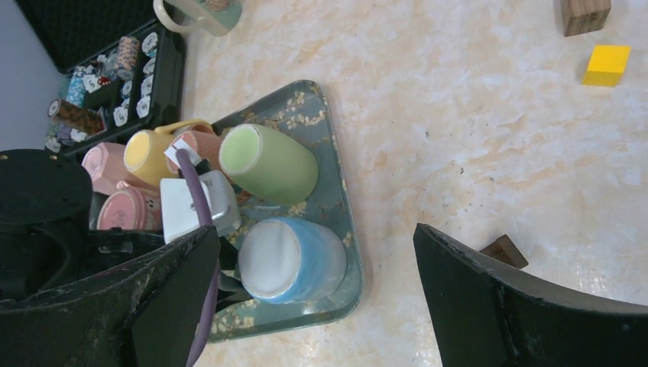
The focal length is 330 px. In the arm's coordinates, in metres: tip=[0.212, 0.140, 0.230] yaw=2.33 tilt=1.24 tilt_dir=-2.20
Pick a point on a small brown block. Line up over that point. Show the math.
Small brown block: at (500, 250)
Going straight down, the gripper lands at: (419, 267)
Error right in the image ~ 0.075 m
Error up in the image ~ 0.010 m
Image right, in the arm's axes = (cos(yaw), sin(yaw)) = (cos(2.33), sin(2.33)) = (-0.688, 0.725)
Image up, in the arm's axes = (-sin(yaw), cos(yaw)) = (-0.725, -0.688)
Move = error right * image right + error up * image up = 0.075 * (-0.688, 0.725) + 0.010 * (-0.725, -0.688) = (-0.059, 0.047) m
New position = tip + move = (0.212, 0.140) + (-0.059, 0.047) = (0.153, 0.187) m
Distance to move = sqrt((-0.059)**2 + 0.047**2) = 0.075 m
Lined up already (within 0.02 m)? 0.075 >= 0.02, so no
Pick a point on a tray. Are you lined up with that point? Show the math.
Tray: at (291, 111)
Going straight down, the gripper lands at: (419, 267)
Error right in the image ~ -0.154 m
Error up in the image ~ 0.215 m
Image right, in the arm's axes = (cos(yaw), sin(yaw)) = (cos(2.33), sin(2.33)) = (-0.688, 0.725)
Image up, in the arm's axes = (-sin(yaw), cos(yaw)) = (-0.725, -0.688)
Move = error right * image right + error up * image up = -0.154 * (-0.688, 0.725) + 0.215 * (-0.725, -0.688) = (-0.050, -0.260) m
New position = tip + move = (0.212, 0.140) + (-0.050, -0.260) = (0.162, -0.120) m
Distance to move = sqrt((-0.050)**2 + (-0.260)**2) = 0.265 m
Lined up (within 0.02 m)? 0.265 >= 0.02, so no
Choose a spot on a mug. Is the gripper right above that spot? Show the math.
Mug: at (291, 252)
Going straight down, the gripper lands at: (419, 267)
Error right in the image ~ -0.096 m
Error up in the image ~ 0.010 m
Image right, in the arm's axes = (cos(yaw), sin(yaw)) = (cos(2.33), sin(2.33)) = (-0.688, 0.725)
Image up, in the arm's axes = (-sin(yaw), cos(yaw)) = (-0.725, -0.688)
Move = error right * image right + error up * image up = -0.096 * (-0.688, 0.725) + 0.010 * (-0.725, -0.688) = (0.059, -0.076) m
New position = tip + move = (0.212, 0.140) + (0.059, -0.076) = (0.271, 0.064) m
Distance to move = sqrt(0.059**2 + (-0.076)**2) = 0.096 m
Lined up (within 0.02 m)? 0.096 >= 0.02, so no
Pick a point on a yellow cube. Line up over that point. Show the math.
Yellow cube: at (608, 60)
Going straight down, the gripper lands at: (419, 267)
Error right in the image ~ 0.182 m
Error up in the image ~ 0.165 m
Image right, in the arm's axes = (cos(yaw), sin(yaw)) = (cos(2.33), sin(2.33)) = (-0.688, 0.725)
Image up, in the arm's axes = (-sin(yaw), cos(yaw)) = (-0.725, -0.688)
Move = error right * image right + error up * image up = 0.182 * (-0.688, 0.725) + 0.165 * (-0.725, -0.688) = (-0.245, 0.018) m
New position = tip + move = (0.212, 0.140) + (-0.245, 0.018) = (-0.033, 0.158) m
Distance to move = sqrt((-0.245)**2 + 0.018**2) = 0.246 m
Lined up already (within 0.02 m)? 0.246 >= 0.02, so no
